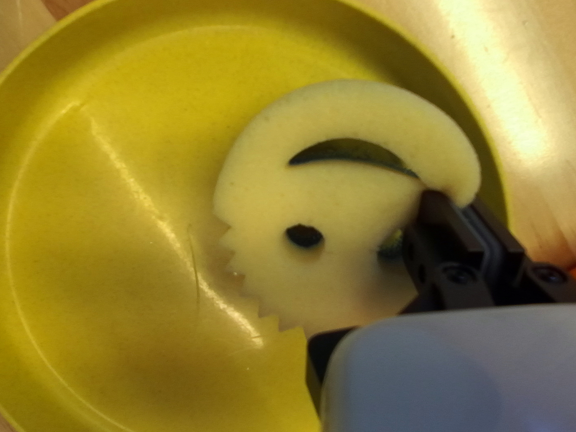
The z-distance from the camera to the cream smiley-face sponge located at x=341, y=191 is 15.0 cm.
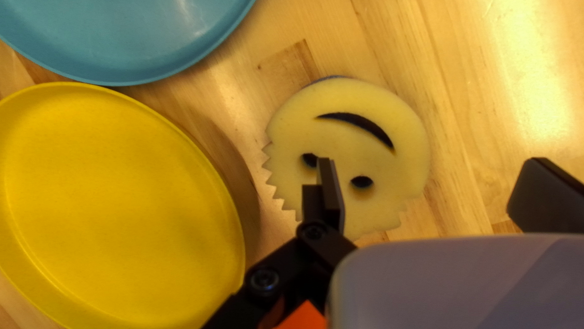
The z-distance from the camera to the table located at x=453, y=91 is 20.8 cm.
